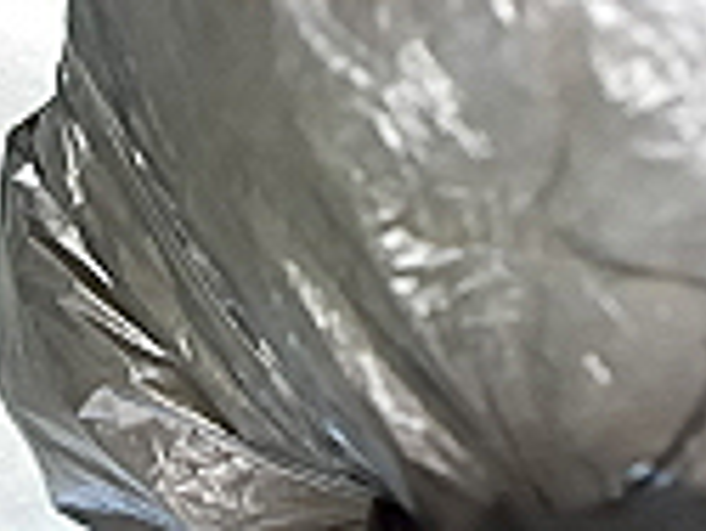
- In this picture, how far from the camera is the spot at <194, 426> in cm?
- 15.4 cm
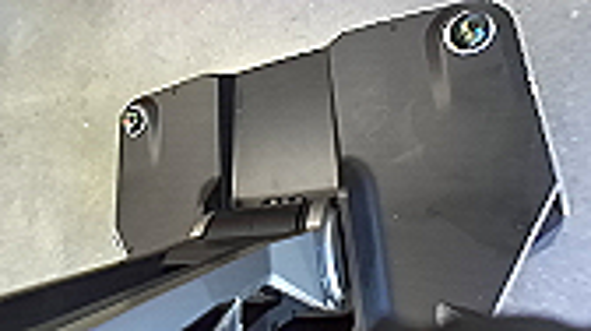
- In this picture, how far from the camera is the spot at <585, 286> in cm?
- 53.2 cm
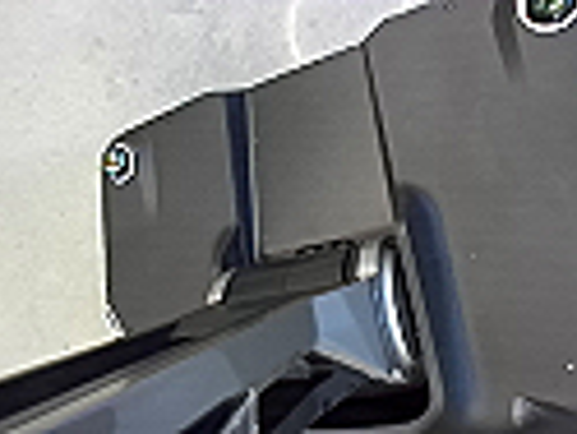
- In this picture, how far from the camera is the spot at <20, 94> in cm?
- 112.8 cm
